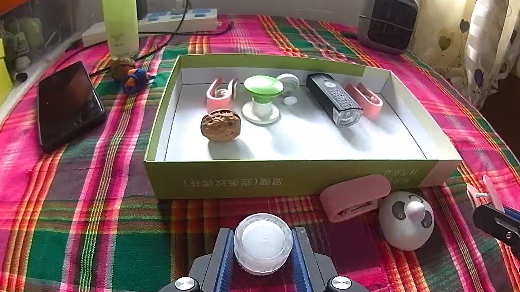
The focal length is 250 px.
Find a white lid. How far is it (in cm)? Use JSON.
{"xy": [264, 248], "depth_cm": 10.9}
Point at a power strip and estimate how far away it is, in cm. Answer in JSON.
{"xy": [175, 18], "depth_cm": 35.0}
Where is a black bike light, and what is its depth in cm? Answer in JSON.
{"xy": [335, 100], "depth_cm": 21.3}
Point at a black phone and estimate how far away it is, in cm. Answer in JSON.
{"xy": [67, 103], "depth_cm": 20.1}
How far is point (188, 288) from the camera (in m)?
0.07
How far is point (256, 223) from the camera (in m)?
0.12
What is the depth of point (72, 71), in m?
0.24
